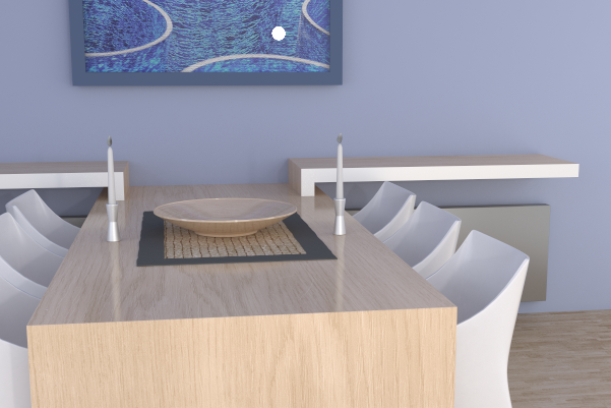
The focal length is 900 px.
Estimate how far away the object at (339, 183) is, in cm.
307.5
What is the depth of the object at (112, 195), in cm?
295.5
